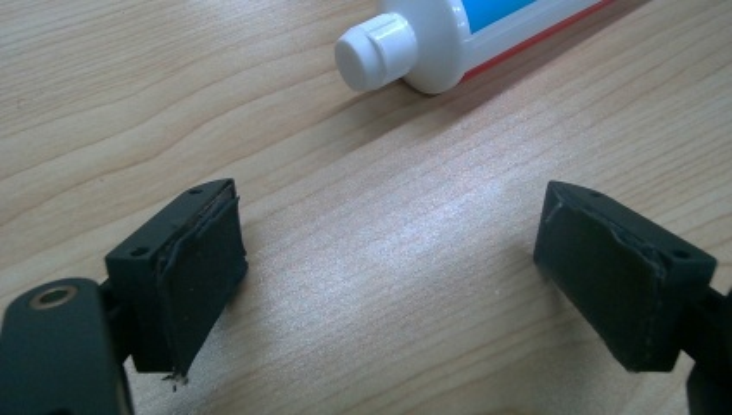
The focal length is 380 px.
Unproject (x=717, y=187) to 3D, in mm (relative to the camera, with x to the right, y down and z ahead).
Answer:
(112, -6, 119)

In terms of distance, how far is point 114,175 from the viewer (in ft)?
0.375

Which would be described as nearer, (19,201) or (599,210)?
(599,210)

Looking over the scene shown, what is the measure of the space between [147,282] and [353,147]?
0.244 ft

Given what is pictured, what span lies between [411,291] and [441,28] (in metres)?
0.072

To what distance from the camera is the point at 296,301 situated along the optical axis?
102 mm

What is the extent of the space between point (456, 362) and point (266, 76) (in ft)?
0.359

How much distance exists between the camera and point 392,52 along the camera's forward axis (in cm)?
10.2

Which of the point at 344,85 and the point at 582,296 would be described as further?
the point at 344,85

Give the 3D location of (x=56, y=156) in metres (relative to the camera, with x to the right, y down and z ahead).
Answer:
(-0.097, -0.016, 0.117)

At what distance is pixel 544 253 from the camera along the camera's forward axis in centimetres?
9.6

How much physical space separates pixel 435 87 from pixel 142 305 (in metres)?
0.097

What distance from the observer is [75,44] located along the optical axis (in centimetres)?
13.6

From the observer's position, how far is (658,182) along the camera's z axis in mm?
119

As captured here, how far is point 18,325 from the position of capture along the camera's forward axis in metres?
0.055

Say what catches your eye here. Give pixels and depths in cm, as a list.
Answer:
- table (415,260): 10.7 cm

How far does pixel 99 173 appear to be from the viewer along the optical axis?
0.376ft

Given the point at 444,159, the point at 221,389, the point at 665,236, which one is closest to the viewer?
the point at 665,236
